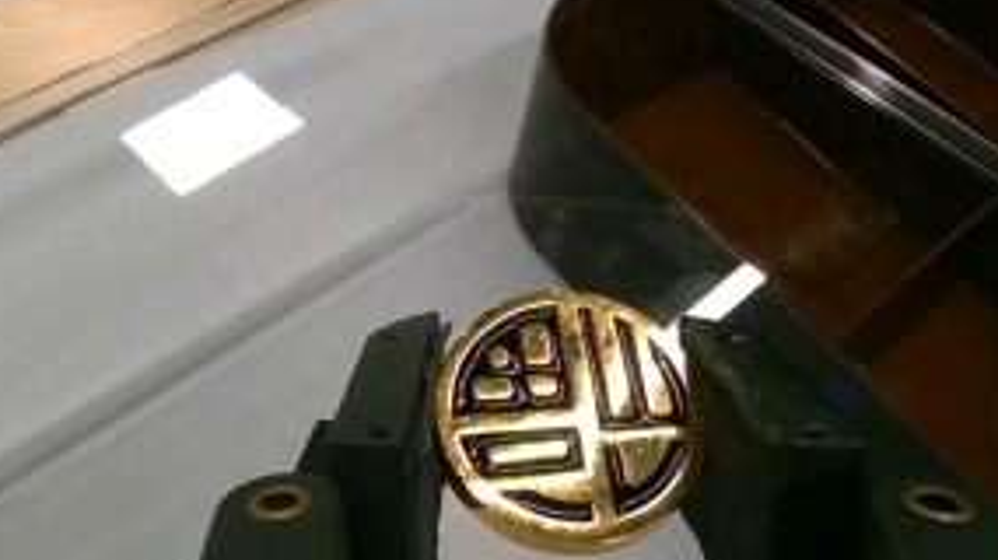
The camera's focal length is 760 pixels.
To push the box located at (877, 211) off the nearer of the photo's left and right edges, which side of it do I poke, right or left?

Left

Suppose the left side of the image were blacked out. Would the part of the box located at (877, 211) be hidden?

No

